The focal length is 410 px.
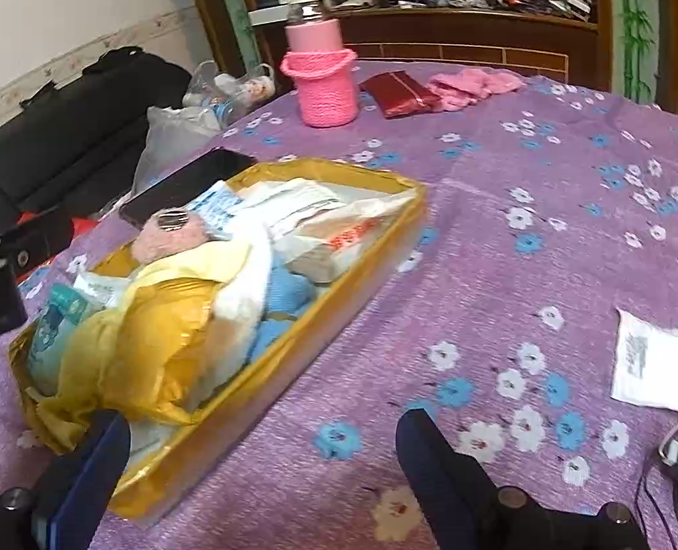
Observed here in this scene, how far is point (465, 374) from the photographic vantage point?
0.724 ft

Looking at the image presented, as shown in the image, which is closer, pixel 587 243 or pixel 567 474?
pixel 567 474

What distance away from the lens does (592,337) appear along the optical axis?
0.225 m

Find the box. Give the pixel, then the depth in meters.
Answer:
(319, 314), 0.215 meters

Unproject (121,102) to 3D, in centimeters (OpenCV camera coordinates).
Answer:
(-70.5, -60.7, 114.9)

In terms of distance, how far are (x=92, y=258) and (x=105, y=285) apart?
0.436 feet

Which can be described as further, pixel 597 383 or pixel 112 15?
pixel 112 15

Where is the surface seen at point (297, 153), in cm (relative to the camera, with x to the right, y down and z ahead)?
(-4.6, -14.6, 47.4)

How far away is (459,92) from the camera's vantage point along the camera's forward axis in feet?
1.756

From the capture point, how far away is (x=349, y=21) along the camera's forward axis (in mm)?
1169

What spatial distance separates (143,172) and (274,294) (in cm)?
93.6

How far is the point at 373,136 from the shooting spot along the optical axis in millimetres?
487

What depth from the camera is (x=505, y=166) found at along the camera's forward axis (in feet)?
1.297

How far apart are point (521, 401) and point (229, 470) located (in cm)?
16.0

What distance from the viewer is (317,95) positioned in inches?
19.47

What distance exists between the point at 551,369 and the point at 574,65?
1165 millimetres

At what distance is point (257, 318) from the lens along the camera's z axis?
0.228m

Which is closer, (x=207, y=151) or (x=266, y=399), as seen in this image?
(x=266, y=399)
